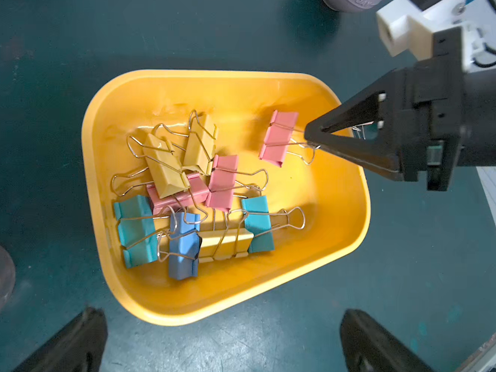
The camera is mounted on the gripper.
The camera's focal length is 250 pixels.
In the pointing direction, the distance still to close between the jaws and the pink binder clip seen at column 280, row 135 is 0.19 meters.
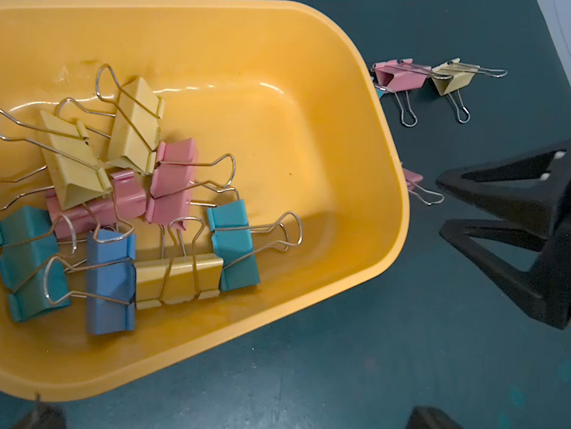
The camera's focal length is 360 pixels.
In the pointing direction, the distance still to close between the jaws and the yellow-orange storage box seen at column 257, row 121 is 0.21 meters.
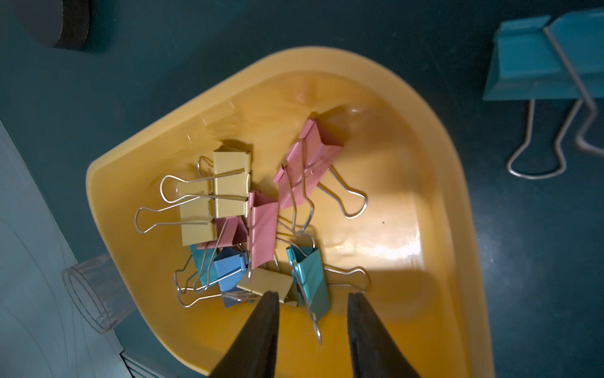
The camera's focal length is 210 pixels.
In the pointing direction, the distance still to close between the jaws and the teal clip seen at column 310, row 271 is 0.05 meters.
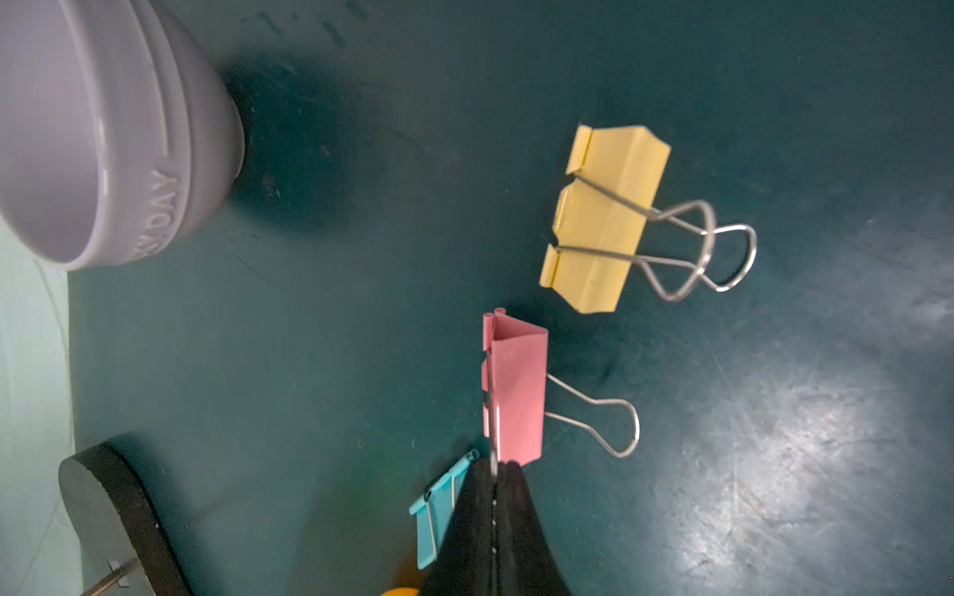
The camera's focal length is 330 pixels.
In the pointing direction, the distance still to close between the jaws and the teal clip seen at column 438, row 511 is 0.03 meters.
